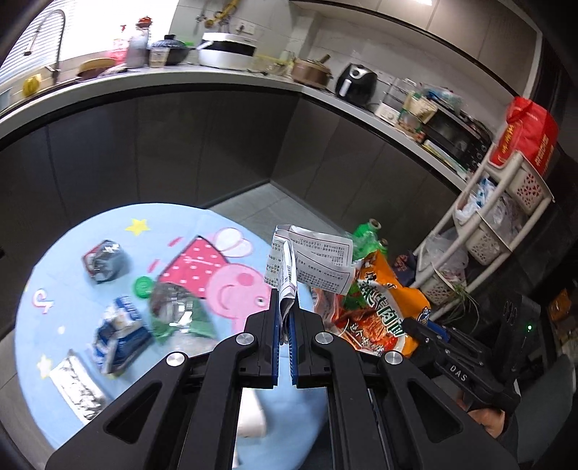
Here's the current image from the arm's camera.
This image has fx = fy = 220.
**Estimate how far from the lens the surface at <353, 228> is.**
Roughly 1.46 m.

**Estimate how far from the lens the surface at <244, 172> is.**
Roughly 1.36 m.

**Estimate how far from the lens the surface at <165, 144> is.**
Roughly 0.75 m.

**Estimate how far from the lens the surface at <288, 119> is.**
Roughly 1.31 m.

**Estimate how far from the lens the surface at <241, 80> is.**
Roughly 0.81 m.

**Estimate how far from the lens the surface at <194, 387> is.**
Roughly 0.06 m.

